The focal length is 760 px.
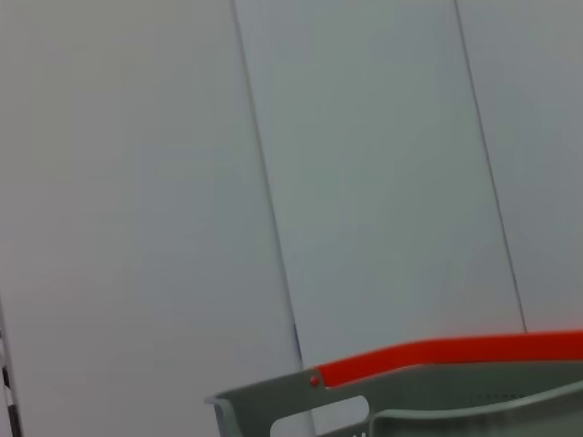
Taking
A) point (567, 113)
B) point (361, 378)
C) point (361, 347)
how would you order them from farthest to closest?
point (361, 347) > point (361, 378) > point (567, 113)

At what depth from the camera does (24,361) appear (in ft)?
2.78

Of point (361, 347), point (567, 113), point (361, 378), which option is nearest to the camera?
point (567, 113)

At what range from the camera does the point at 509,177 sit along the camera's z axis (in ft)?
2.31

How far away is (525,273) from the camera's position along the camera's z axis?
2.283ft

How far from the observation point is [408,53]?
798 millimetres

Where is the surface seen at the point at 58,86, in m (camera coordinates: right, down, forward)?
(-0.276, -0.158, 0.919)

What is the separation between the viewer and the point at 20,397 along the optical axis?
2.758ft

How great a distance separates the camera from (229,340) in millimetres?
965

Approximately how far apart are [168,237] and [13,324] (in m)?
0.20

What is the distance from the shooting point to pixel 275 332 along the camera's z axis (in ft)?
3.27

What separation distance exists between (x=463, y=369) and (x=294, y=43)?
0.46m

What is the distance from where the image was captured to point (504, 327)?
28.37 inches

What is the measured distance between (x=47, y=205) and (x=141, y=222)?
0.361 ft

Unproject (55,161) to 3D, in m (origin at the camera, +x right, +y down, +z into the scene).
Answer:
(-0.274, -0.067, 0.903)

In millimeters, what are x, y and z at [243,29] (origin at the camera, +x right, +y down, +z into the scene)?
(-66, -261, 1049)

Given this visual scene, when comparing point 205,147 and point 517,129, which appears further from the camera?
point 205,147

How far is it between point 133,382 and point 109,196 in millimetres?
221

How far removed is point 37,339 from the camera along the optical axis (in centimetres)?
85.9

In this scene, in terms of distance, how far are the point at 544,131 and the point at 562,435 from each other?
0.34m

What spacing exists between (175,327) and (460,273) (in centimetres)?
36.3

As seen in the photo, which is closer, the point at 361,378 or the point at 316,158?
the point at 361,378

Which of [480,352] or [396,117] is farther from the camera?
[396,117]
